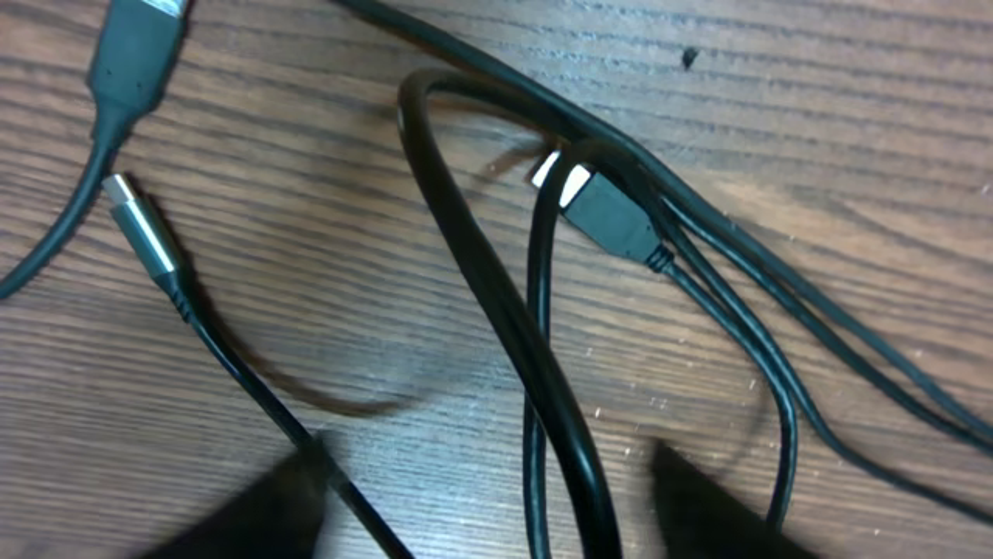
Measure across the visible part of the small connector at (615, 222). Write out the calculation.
Physical size ≈ 1.5 cm
Opposite edges: (599, 244), (632, 201)
Apparent size = sqrt((632 - 599)^2 + (244 - 201)^2) = 54 px
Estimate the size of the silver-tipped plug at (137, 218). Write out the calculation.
Physical size ≈ 2.9 cm
Opposite edges: (110, 175), (171, 272)
Apparent size = sqrt((171 - 110)^2 + (272 - 175)^2) = 115 px
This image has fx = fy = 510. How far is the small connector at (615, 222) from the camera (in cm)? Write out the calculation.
Distance = focal length * physical size / apparent size = 510 * 1.5 / 54 = 14.2 cm
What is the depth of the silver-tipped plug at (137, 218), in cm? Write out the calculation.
Distance = focal length * physical size / apparent size = 510 * 2.9 / 115 = 12.9 cm
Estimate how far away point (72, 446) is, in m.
0.157
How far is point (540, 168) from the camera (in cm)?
14.3
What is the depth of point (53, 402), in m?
0.152
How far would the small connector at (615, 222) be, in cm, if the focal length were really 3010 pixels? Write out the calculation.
Distance = focal length * physical size / apparent size = 3010 * 1.5 / 54 = 83.6 cm
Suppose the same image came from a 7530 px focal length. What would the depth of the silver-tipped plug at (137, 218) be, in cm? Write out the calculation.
Distance = focal length * physical size / apparent size = 7530 * 2.9 / 115 = 189.9 cm
